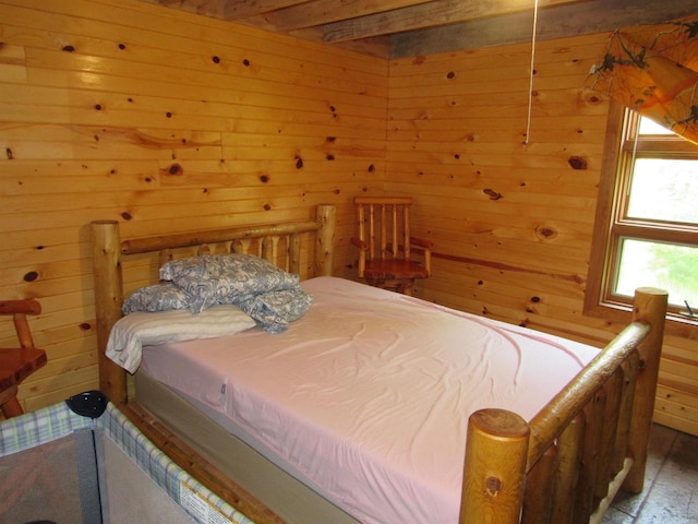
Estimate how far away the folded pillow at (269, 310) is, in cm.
242.8
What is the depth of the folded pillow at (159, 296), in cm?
234.4
